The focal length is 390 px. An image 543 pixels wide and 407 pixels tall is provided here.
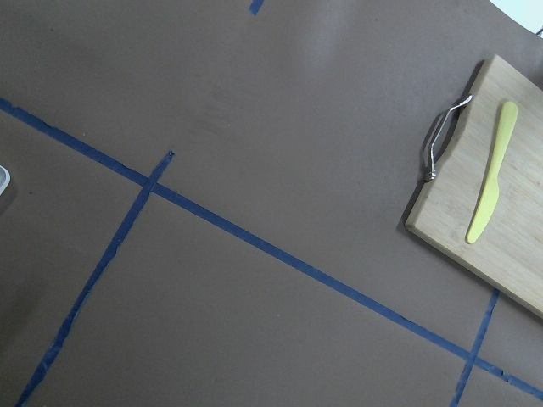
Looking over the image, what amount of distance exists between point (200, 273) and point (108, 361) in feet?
0.361

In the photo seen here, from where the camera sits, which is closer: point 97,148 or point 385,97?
point 97,148

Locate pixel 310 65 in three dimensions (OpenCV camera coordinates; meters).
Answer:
(0.040, -0.148, 0.418)

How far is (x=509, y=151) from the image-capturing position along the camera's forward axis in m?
0.461

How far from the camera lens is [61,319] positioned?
342 millimetres

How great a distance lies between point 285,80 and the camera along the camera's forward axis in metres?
0.409

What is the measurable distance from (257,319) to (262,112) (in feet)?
0.678

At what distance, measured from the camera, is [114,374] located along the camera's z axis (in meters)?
0.350

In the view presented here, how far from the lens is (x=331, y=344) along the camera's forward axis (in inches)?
15.92

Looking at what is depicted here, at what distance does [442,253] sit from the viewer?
445mm

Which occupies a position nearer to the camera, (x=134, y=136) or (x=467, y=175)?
(x=134, y=136)

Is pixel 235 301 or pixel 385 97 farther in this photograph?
pixel 385 97

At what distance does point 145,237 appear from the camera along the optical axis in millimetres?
364

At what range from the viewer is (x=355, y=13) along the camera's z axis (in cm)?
43.6

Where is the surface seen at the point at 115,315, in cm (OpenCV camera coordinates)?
(-14.0, 9.9, 35.3)

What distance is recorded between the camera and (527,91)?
47.5 cm

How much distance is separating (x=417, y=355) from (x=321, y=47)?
34.8 cm

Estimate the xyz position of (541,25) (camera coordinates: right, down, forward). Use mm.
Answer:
(352, -236, 510)

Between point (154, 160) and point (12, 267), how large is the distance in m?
0.151

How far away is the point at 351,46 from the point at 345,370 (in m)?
0.346

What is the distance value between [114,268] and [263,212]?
0.148 m
